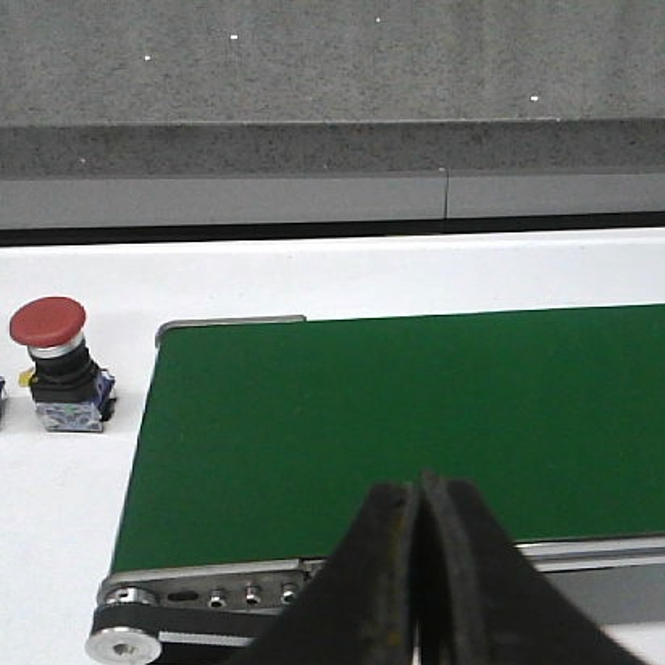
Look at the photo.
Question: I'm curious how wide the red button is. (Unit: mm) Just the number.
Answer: 37

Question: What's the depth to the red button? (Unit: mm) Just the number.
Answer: 421

